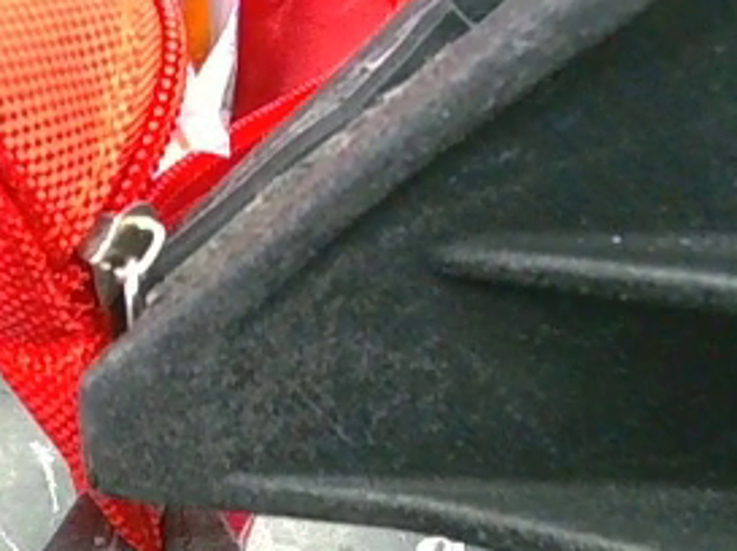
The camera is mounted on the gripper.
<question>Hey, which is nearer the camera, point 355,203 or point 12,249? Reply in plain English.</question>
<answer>Of point 12,249 and point 355,203, the one nearer the lens is point 355,203.</answer>
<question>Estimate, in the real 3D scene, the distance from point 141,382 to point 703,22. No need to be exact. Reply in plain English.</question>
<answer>Straight-line distance, point 141,382 to point 703,22: 2 in.</answer>
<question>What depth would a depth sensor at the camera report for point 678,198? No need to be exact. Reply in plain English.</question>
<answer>From where the picture was taken, point 678,198 is about 3 in away.</answer>
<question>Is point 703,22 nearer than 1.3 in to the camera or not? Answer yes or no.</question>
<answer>No</answer>
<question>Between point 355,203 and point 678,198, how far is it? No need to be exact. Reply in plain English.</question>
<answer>From point 678,198 to point 355,203 it is 1 in.</answer>
